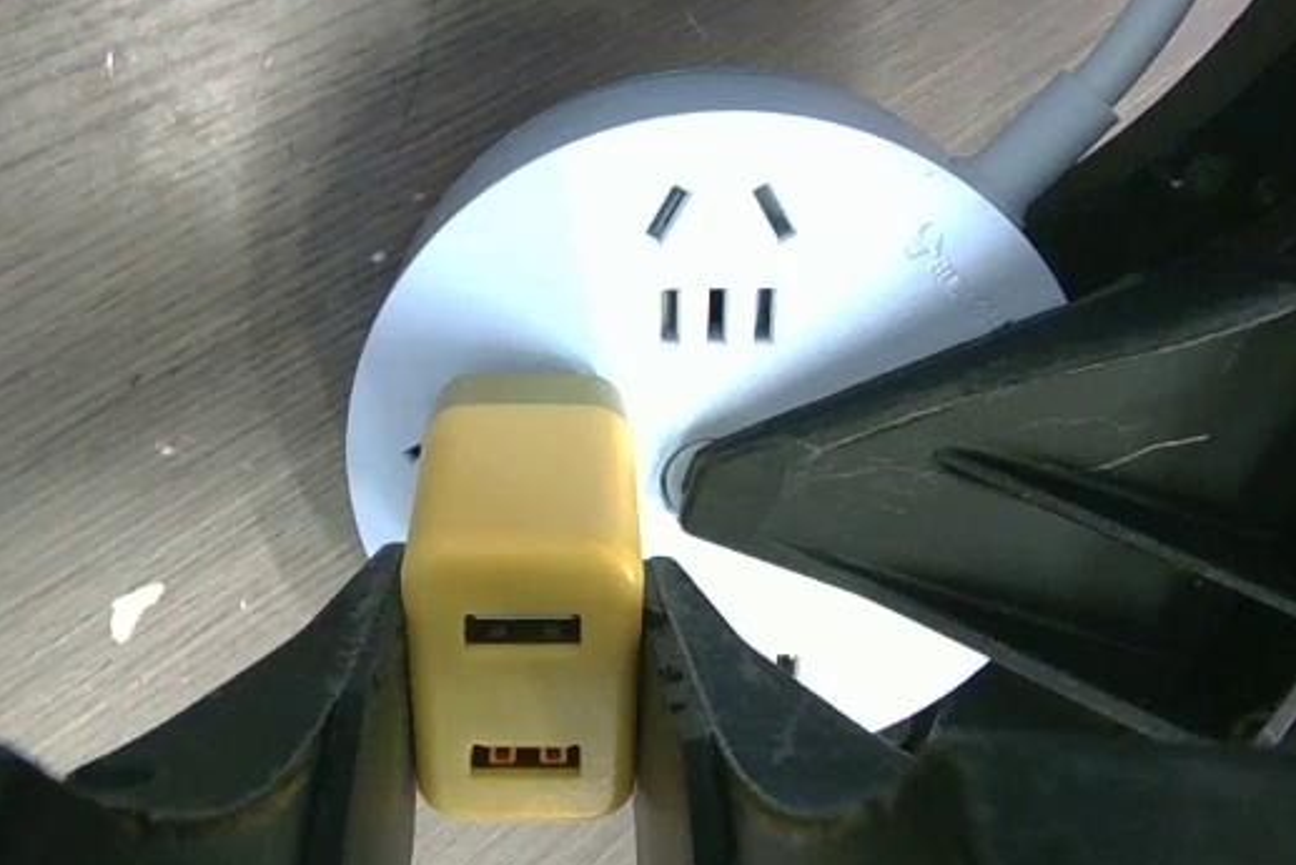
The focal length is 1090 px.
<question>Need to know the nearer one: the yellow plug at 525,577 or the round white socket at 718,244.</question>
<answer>the yellow plug</answer>
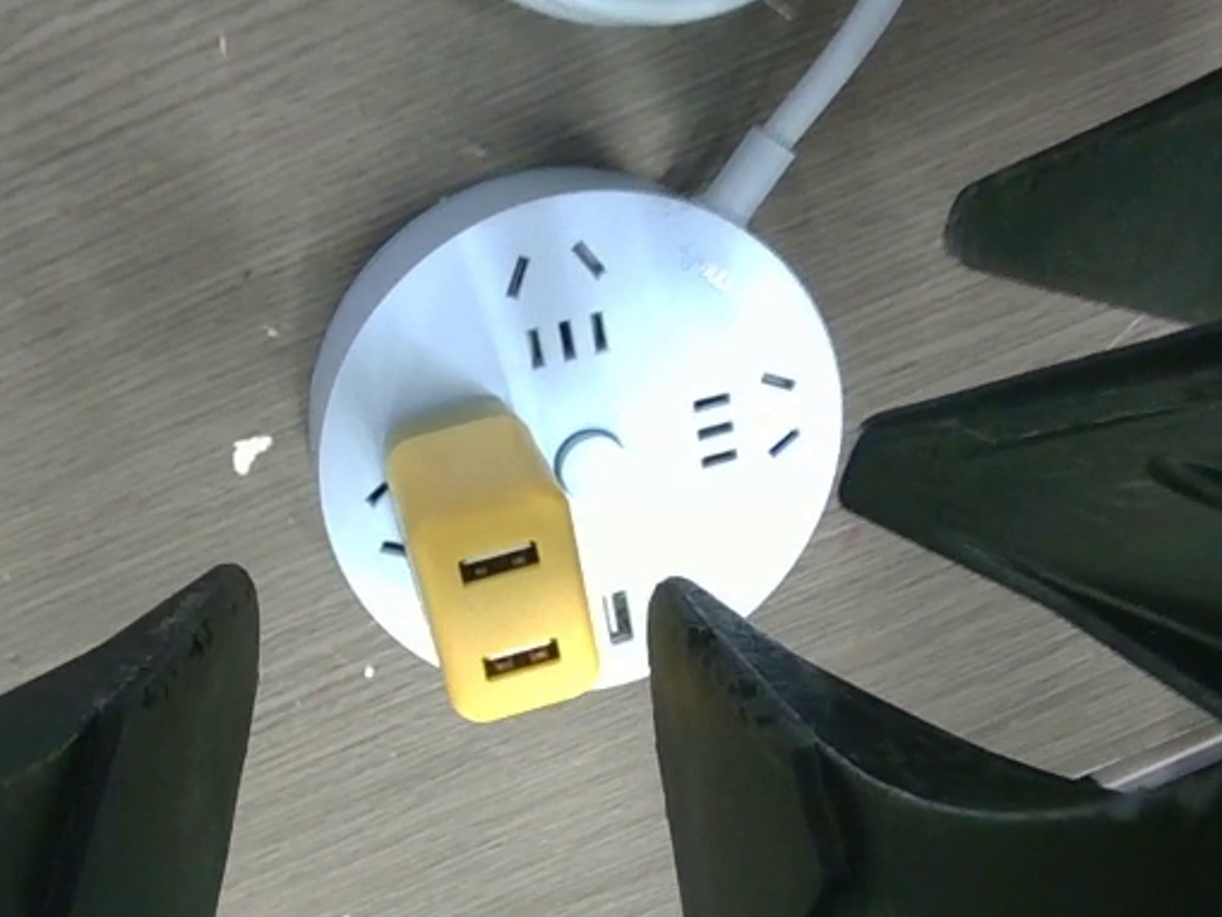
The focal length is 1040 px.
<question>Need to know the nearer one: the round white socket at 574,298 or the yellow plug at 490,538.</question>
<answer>the yellow plug</answer>
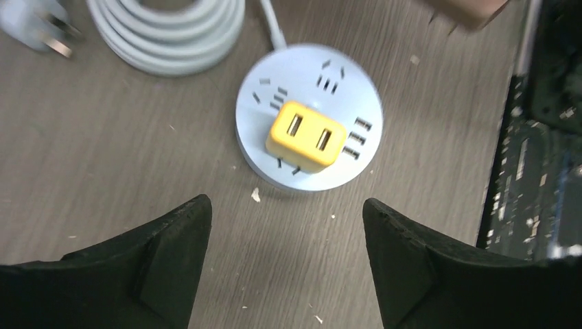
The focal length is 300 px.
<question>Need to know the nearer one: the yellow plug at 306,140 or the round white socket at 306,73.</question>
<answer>the yellow plug</answer>
